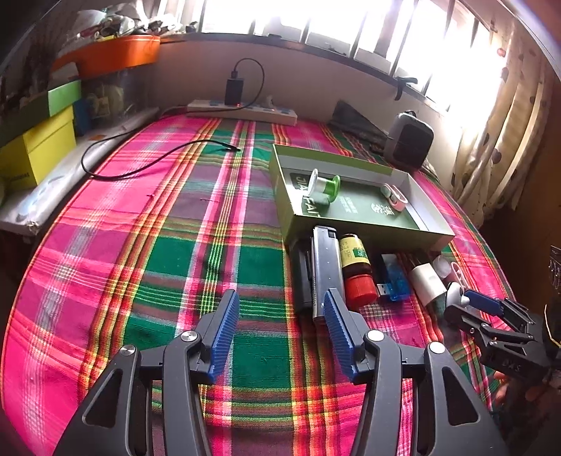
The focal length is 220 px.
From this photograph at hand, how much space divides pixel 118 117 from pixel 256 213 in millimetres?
438

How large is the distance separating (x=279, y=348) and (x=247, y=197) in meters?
0.16

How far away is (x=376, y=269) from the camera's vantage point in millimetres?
197

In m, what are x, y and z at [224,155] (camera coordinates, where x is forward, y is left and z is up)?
(0.287, 0.079, 0.118)

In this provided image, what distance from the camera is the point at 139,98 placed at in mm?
384

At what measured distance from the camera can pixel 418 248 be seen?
229 mm

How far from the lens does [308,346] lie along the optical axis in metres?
0.14

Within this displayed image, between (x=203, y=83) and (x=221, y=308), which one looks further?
(x=203, y=83)

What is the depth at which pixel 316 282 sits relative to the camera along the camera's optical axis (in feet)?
0.45

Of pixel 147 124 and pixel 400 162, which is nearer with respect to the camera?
pixel 147 124

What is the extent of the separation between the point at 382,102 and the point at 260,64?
1.196ft

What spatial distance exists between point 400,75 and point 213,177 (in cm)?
64.6

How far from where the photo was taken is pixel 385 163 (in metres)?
0.44

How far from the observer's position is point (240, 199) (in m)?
0.23

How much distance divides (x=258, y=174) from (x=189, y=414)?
10.36 inches

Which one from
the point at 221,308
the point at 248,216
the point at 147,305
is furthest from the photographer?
the point at 248,216

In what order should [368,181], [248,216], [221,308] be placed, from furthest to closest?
[368,181] → [248,216] → [221,308]

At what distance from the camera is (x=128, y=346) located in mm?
63

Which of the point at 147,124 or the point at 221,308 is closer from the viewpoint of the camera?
the point at 221,308

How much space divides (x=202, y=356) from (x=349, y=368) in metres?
0.06

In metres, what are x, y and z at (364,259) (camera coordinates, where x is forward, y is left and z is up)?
(0.162, -0.066, -0.016)

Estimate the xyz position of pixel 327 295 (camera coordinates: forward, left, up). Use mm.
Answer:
(111, -25, -31)

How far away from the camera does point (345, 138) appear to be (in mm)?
492
